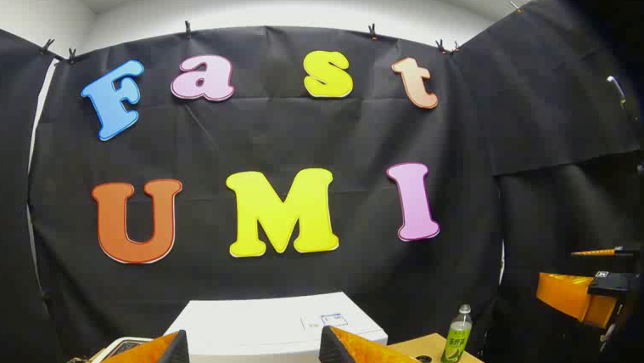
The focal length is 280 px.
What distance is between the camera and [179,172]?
0.75m

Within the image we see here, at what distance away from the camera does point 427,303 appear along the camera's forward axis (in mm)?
819

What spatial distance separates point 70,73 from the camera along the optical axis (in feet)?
2.12

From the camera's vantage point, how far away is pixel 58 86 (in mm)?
613

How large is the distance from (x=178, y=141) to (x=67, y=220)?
1.567ft

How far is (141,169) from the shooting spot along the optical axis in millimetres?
708

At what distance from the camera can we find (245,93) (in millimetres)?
860

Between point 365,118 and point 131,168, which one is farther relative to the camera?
point 365,118

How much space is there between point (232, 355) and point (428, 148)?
92.1 centimetres

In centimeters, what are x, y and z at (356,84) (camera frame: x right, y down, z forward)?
(15.0, -42.1, 98.4)

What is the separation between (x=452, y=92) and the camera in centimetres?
100.3

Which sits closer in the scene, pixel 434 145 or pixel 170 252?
pixel 170 252

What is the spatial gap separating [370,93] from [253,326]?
943mm

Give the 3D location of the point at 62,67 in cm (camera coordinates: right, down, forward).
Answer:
(-98.7, -60.9, 62.6)

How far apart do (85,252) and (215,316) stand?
20.86 inches

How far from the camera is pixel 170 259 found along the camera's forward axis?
2.219ft

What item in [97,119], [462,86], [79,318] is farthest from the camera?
[462,86]

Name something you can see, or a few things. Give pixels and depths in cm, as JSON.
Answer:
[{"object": "green bottle", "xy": [457, 336], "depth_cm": 49.4}, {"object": "white microwave oven", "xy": [268, 360], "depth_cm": 32.0}]
